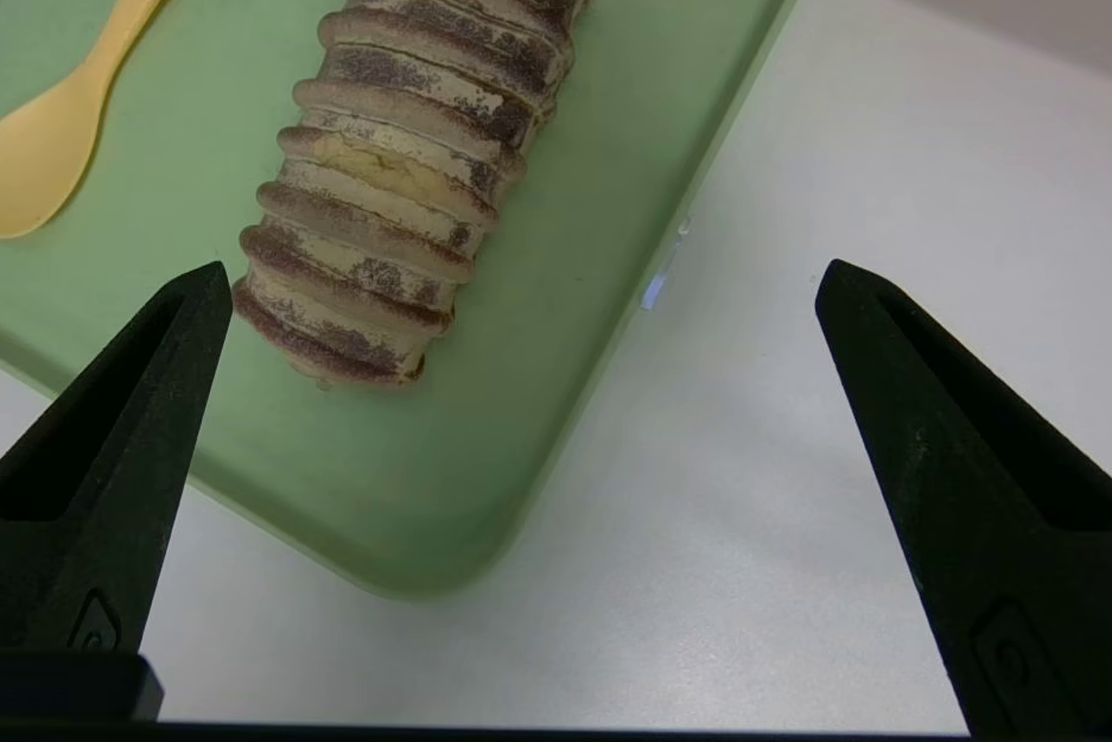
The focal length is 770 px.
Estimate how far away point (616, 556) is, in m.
0.224
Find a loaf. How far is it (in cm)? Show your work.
Position in the image: (413, 150)
Edge pixels: (314, 77), (522, 172)
Size in the image = sqrt((522 - 314)^2 + (172 - 77)^2) = 229 px
True size ≈ 6.1 cm
Depth = focal length * true size / size in the image = 770 * 6.1 / 229 = 20.5 cm
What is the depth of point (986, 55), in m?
0.221
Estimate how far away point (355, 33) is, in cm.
20.4
